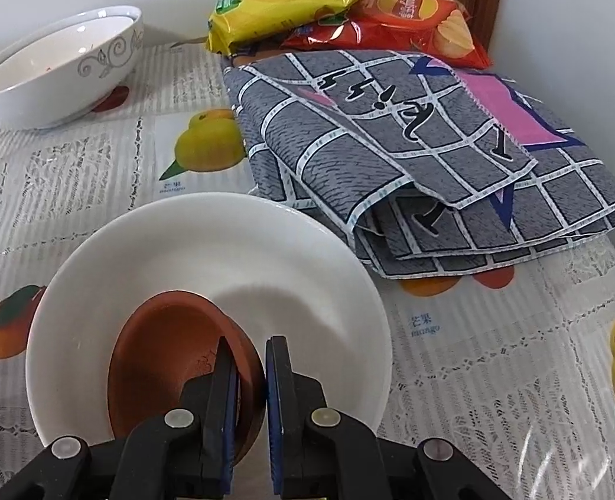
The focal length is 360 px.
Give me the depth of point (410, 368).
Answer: 6.4 in
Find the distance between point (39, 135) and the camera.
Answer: 10.1 in
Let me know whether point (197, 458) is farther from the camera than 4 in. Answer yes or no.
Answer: no
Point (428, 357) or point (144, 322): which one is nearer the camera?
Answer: point (144, 322)
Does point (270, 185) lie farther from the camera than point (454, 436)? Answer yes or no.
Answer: yes
